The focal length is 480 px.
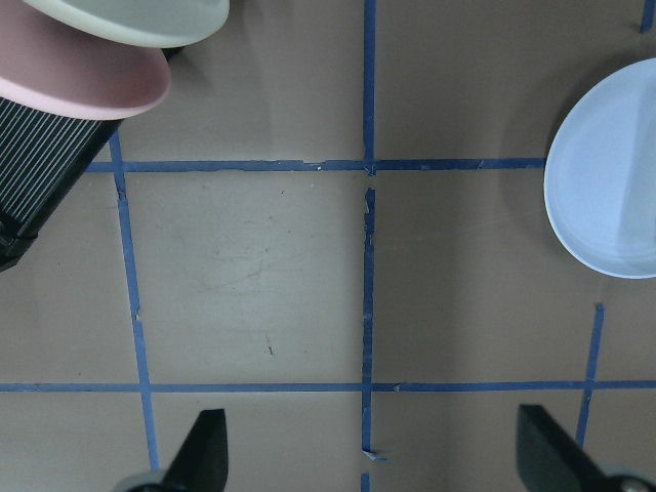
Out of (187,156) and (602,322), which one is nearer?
(187,156)

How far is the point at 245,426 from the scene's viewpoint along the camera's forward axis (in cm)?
53.2

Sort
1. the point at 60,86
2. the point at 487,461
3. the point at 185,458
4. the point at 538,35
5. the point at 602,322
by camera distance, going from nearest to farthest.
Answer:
the point at 185,458 < the point at 60,86 < the point at 538,35 < the point at 602,322 < the point at 487,461

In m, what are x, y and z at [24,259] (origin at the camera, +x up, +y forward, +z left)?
(-0.012, 0.479, 0.310)

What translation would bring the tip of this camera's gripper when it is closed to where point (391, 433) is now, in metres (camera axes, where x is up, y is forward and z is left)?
(-0.150, 0.373, -0.055)

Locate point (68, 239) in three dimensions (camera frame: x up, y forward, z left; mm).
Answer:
(9, 473, 261)

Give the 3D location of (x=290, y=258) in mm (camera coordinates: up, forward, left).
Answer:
(-11, 479, 40)

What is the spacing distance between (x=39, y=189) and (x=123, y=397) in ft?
0.78

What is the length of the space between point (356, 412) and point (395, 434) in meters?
0.05

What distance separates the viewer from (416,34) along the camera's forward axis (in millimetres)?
421

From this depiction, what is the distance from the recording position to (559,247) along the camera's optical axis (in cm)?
47.4

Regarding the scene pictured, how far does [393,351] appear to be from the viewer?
50.6cm

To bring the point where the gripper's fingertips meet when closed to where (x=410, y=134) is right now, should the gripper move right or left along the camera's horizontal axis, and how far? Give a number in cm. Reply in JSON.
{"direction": "right", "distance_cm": 6.2}

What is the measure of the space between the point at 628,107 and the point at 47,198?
21.45 inches

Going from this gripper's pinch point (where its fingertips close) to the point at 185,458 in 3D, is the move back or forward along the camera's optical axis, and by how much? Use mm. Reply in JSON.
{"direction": "back", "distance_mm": 43}

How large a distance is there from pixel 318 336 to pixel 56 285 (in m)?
0.27

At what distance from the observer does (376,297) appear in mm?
490

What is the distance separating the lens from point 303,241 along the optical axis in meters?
0.47

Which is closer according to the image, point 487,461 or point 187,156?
point 187,156

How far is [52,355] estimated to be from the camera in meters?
0.51

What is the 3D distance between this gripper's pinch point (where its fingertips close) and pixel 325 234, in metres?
0.32

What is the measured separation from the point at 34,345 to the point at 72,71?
0.33 meters

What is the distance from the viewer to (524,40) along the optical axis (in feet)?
1.39

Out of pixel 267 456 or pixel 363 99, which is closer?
pixel 363 99

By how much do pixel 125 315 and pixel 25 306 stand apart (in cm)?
10.4

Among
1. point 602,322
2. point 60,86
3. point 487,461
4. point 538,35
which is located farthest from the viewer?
point 487,461

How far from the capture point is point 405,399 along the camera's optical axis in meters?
0.52
